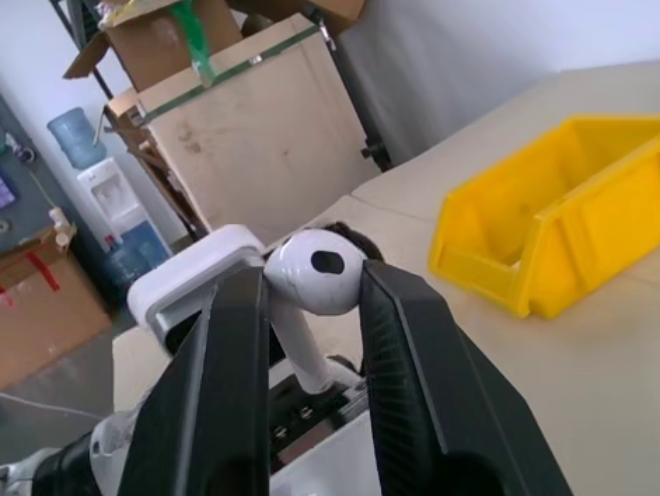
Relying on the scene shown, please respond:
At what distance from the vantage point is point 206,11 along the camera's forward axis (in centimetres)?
97.1

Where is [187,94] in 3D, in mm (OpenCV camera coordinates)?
(-256, -274, 966)

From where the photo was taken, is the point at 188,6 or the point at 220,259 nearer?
the point at 220,259

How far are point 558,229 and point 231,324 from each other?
345mm

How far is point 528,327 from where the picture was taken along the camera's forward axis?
419 millimetres

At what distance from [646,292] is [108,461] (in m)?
0.358

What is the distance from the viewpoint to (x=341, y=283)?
0.320ft

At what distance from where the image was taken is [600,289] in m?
0.418

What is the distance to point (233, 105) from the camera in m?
1.001

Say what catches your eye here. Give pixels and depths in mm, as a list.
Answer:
- earbuds (311, 271): 97 mm

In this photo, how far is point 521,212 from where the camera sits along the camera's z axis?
19.50 inches

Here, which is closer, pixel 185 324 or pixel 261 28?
pixel 185 324

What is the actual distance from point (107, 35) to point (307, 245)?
1.002 m

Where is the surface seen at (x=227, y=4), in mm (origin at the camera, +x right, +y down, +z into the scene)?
(-186, -442, 986)

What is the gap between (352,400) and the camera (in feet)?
0.622

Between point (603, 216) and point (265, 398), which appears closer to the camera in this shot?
point (265, 398)

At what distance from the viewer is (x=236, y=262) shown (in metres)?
0.178
